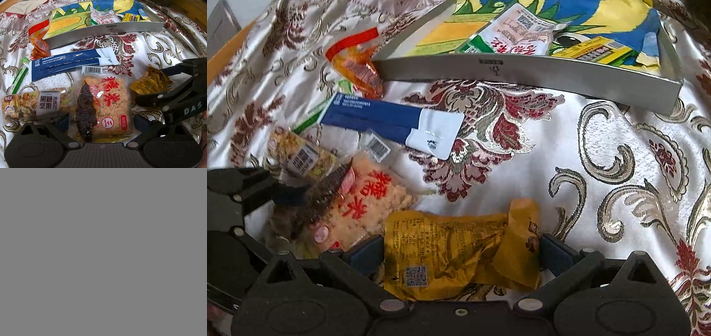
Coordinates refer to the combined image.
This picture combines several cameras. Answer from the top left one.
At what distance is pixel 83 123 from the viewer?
0.401ft

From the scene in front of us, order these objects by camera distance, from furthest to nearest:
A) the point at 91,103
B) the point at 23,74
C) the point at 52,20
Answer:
the point at 52,20
the point at 23,74
the point at 91,103

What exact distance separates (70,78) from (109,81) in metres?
0.07

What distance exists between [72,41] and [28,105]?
0.18m

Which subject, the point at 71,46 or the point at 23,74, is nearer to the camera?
the point at 23,74

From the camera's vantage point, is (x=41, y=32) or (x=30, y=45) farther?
(x=30, y=45)

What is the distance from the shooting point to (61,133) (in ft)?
0.22

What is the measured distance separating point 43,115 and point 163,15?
0.51 m

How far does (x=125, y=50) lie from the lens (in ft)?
0.73

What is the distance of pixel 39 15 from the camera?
330 mm

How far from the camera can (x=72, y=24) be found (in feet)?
0.92

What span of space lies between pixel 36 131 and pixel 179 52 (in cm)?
39.5

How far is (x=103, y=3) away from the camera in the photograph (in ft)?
1.12

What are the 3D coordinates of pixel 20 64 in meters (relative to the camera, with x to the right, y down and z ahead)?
(-0.208, -0.053, 0.189)

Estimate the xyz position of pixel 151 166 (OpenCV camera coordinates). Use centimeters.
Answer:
(2.5, 4.2, 3.5)

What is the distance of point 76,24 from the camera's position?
278 mm

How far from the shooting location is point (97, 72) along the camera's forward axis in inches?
7.01
